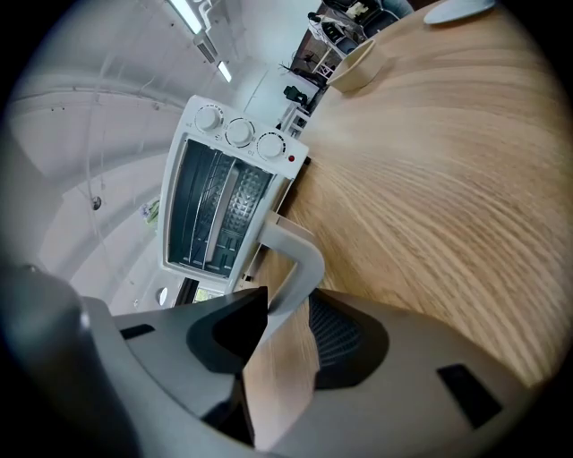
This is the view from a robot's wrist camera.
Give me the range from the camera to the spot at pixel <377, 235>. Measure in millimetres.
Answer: 105mm.
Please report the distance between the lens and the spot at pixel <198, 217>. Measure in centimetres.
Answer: 28.5cm.
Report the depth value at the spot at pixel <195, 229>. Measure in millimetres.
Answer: 293mm.
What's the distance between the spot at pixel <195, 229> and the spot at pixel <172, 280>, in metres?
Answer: 8.147m.
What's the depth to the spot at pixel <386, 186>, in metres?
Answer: 0.109m.
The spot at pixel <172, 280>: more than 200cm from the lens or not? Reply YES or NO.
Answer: YES.
